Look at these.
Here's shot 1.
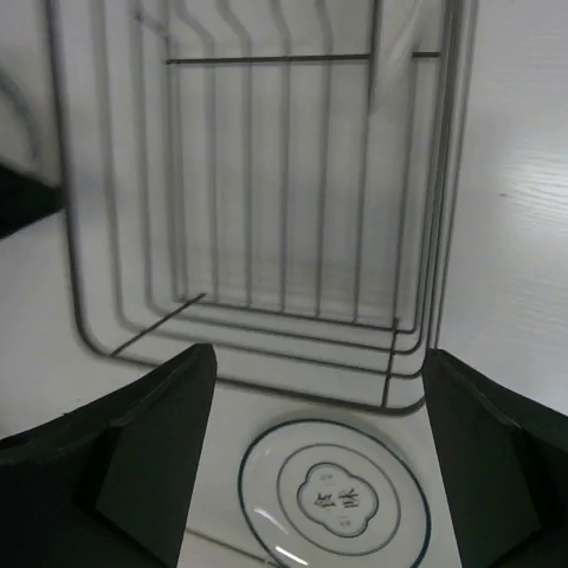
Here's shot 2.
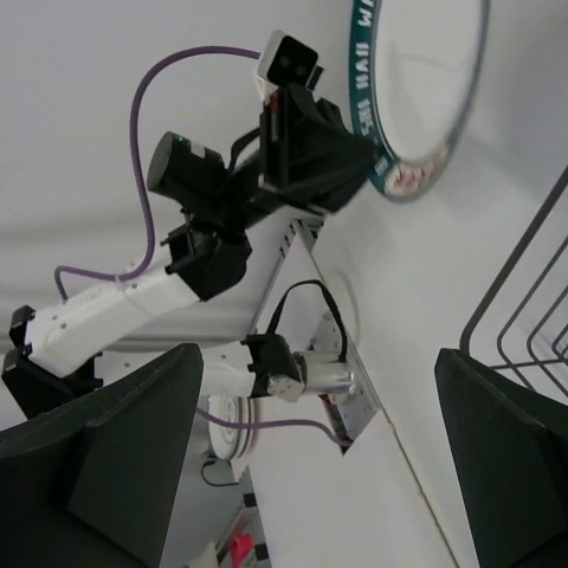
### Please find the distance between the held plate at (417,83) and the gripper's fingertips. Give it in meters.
Distance is 0.203 meters.

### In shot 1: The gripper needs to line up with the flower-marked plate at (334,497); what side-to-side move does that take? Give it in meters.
It's 0.012 meters to the right.

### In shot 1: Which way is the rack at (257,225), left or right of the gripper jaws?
Left, no doubt.

